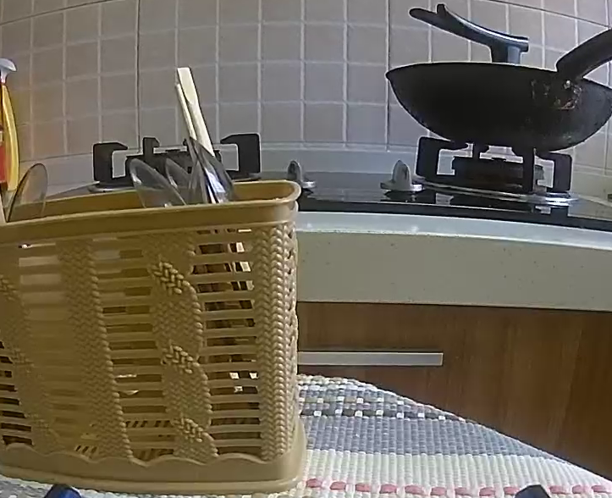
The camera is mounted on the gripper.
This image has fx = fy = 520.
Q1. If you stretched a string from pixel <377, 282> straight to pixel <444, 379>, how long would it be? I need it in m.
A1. 0.104 m.

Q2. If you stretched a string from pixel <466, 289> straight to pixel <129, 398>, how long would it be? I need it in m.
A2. 0.240 m.

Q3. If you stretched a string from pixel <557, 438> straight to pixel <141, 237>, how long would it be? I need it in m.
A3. 0.397 m.

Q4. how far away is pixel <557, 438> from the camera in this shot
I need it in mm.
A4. 410 mm.

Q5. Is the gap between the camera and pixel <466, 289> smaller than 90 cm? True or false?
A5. True.

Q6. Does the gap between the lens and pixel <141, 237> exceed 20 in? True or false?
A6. False.

